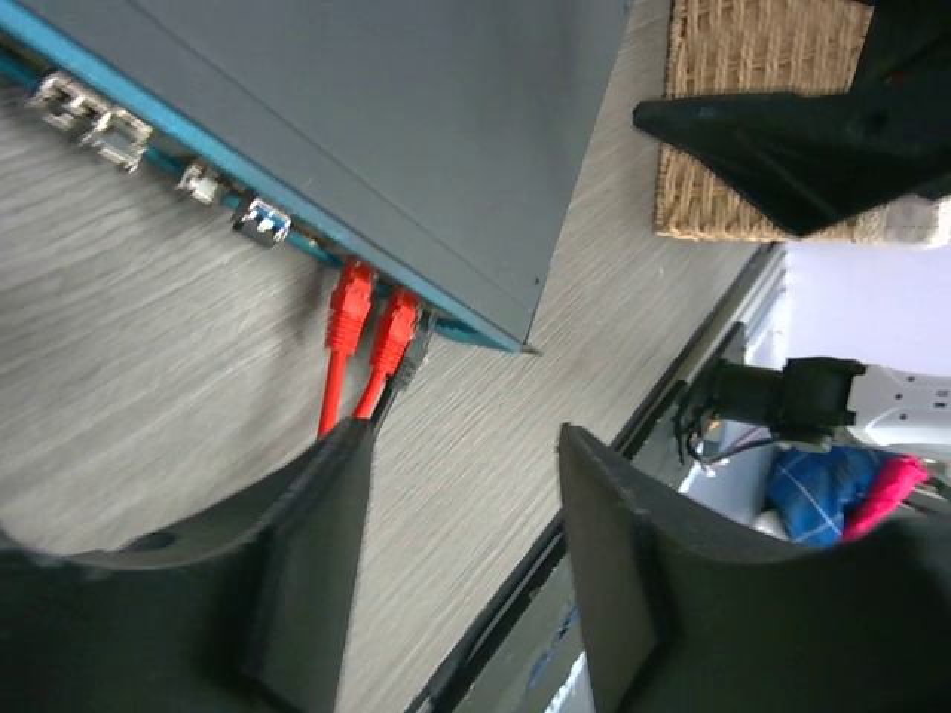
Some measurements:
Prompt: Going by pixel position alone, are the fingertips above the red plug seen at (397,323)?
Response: No.

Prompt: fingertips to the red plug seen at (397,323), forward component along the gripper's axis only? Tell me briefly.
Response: The red plug seen at (397,323): 8.4 cm.

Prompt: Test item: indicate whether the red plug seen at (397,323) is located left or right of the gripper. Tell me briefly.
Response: Left, as far as I can tell.

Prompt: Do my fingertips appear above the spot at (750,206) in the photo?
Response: No.

